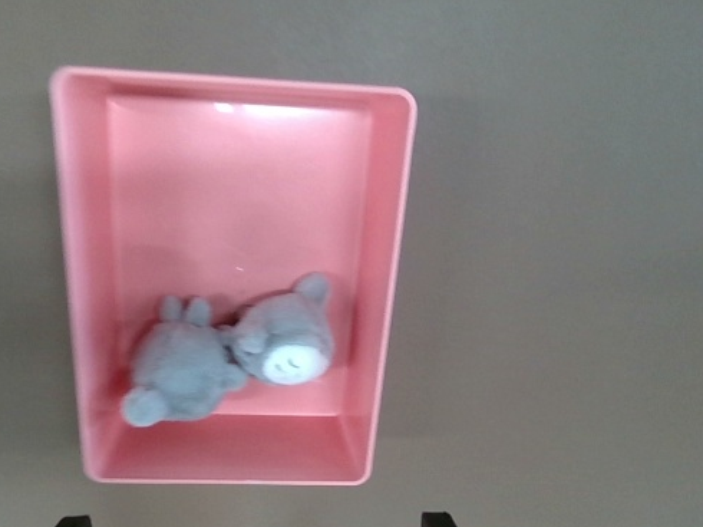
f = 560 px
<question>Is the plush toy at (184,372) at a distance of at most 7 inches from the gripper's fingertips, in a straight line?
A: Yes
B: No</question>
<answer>B</answer>
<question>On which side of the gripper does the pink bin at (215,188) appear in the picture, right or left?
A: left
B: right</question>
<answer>A</answer>
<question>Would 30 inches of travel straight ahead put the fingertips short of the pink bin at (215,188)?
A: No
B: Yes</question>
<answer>A</answer>
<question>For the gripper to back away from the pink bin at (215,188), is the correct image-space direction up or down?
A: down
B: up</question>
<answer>A</answer>
